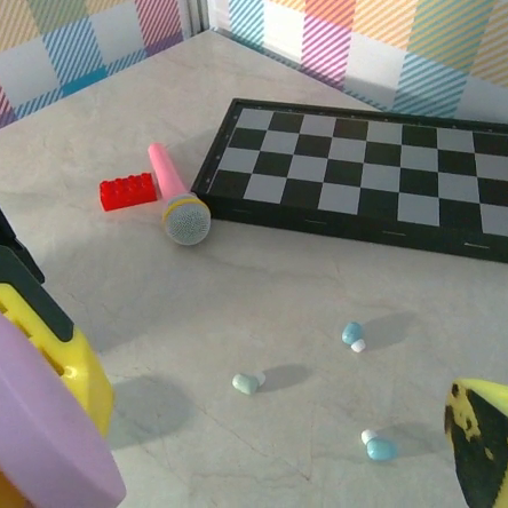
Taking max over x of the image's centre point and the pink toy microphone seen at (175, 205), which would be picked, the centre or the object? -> the centre
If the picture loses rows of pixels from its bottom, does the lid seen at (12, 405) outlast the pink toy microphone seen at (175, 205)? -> no
